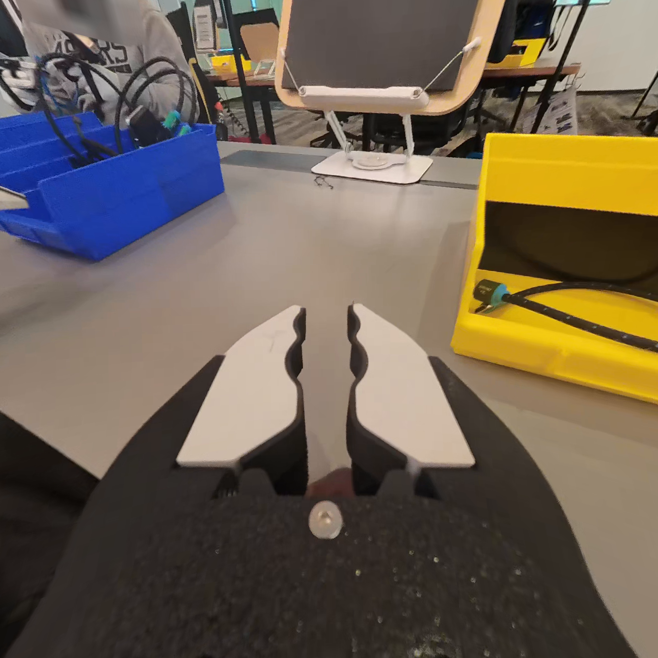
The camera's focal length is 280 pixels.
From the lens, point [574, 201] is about 13.4 inches away.
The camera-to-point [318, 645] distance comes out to 1.5 inches.
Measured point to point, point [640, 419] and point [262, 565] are 10.5 inches apart.
